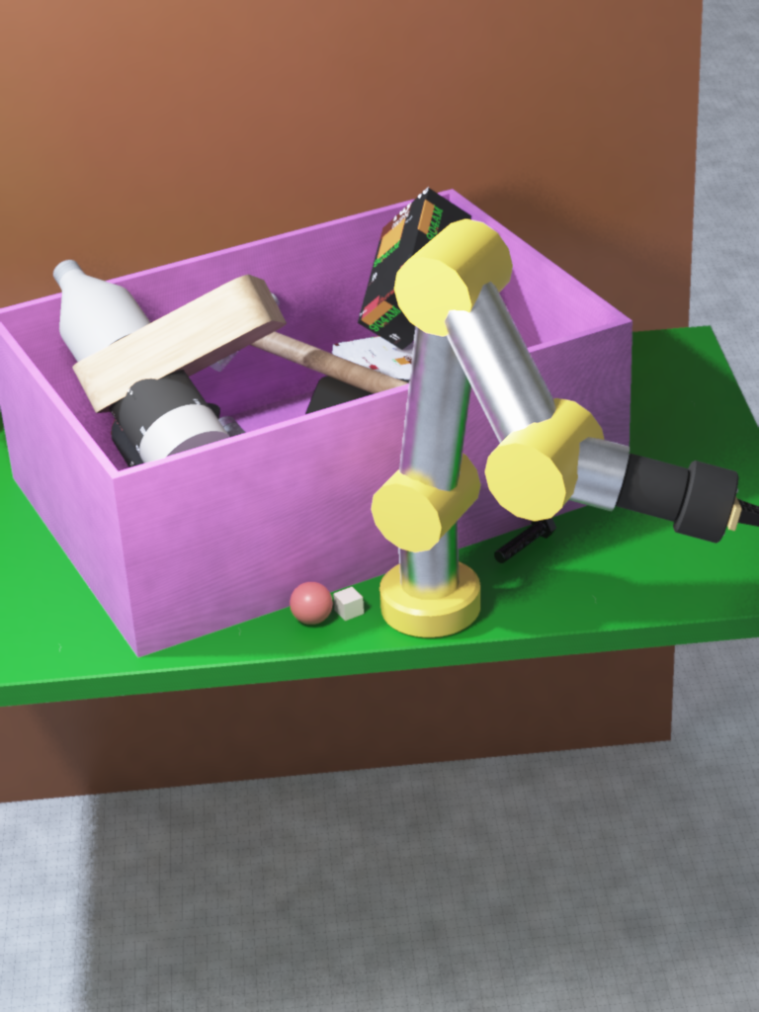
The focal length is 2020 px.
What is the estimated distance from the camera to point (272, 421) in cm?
246.1

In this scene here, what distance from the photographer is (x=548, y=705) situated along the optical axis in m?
3.157

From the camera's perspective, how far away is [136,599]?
2.049m

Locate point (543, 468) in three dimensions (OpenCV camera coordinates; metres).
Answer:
(0.145, -0.033, 1.790)

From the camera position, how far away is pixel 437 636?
208.9cm

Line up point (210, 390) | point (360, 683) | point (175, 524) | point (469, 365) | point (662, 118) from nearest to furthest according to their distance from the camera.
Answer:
point (469, 365)
point (175, 524)
point (210, 390)
point (662, 118)
point (360, 683)

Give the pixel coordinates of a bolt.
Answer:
(526, 539)

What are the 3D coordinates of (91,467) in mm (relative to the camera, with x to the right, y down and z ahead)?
(-289, -38, 2028)

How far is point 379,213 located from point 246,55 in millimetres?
287

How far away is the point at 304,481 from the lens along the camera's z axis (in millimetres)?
2077

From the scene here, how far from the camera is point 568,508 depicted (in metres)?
2.271

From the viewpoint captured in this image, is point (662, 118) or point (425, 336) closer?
point (425, 336)

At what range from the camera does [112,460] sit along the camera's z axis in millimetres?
2404

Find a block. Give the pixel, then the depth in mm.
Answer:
[348,603], 2112 mm

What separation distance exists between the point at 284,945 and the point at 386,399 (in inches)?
43.57

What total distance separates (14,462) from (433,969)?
38.88 inches

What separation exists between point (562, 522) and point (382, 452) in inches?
10.30

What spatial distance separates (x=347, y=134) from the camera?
2.605 metres

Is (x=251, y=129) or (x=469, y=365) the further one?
(x=251, y=129)
